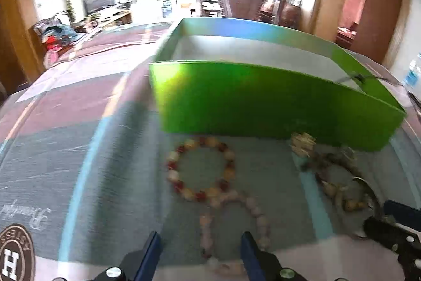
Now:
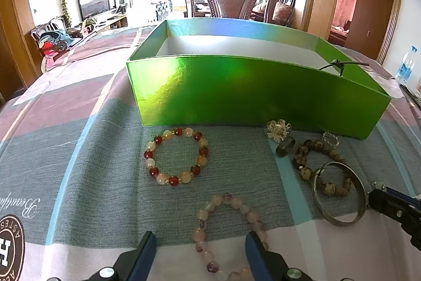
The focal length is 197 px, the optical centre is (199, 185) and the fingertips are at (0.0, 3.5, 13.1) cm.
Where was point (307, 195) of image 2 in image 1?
[329, 211]
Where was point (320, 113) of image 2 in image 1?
[339, 127]
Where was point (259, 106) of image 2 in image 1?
[285, 119]
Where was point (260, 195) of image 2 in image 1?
[285, 211]
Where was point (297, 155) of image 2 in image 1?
[320, 170]
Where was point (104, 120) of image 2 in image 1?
[121, 125]
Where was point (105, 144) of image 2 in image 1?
[122, 151]
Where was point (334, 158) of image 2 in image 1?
[352, 172]
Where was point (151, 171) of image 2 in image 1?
[175, 184]
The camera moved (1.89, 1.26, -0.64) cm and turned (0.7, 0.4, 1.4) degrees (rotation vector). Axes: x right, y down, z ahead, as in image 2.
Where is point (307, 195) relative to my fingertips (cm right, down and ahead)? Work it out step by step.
In image 1: (329, 211)
Lens distortion: too large to triangulate
Depth ≈ 14.4 cm
Right of the camera ≈ 8.8 cm
Down from the camera ≈ 0.8 cm
Offset = (right, down, depth) - fingertips = (8.8, 0.8, 14.4) - (0.0, 3.5, 13.1) = (8.8, -2.7, 1.3) cm
Is that point where the fingertips would close? no
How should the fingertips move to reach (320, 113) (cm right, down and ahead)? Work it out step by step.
In image 1: (339, 127)
Lens distortion: too large to triangulate
Depth ≈ 15.9 cm
Right of the camera ≈ 12.1 cm
Down from the camera ≈ -7.2 cm
Offset = (right, down, depth) - fingertips = (12.1, -7.2, 15.9) - (0.0, 3.5, 13.1) = (12.1, -10.7, 2.8) cm
Is that point where the fingertips would close? no
